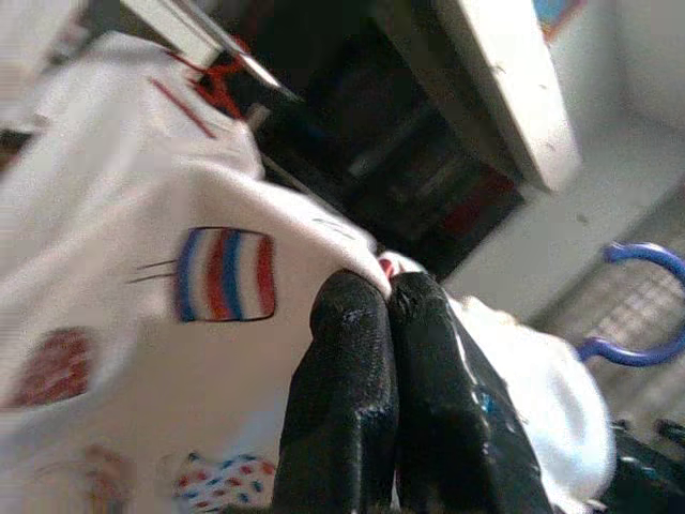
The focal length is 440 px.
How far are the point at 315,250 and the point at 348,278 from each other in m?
0.017

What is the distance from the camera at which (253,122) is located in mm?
793

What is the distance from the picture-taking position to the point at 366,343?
0.216 feet

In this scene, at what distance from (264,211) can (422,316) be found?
1.86 inches

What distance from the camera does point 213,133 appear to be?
2.454ft

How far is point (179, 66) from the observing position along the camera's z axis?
73.8cm

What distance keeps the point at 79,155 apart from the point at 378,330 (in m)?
0.865

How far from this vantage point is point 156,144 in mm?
752

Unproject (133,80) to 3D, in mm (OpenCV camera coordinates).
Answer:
(-368, -302, 739)

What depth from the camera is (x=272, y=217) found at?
0.332 feet

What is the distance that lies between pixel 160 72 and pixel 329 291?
802mm

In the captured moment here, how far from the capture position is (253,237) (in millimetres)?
105

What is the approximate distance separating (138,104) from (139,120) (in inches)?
1.06

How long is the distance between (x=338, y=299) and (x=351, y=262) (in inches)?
0.66

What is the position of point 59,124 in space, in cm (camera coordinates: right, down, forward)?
(-49.4, -22.7, 73.7)

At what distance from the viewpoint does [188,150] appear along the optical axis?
0.749m

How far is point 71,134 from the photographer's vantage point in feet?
2.454

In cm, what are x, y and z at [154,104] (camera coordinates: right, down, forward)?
(-33.4, -26.4, 74.6)
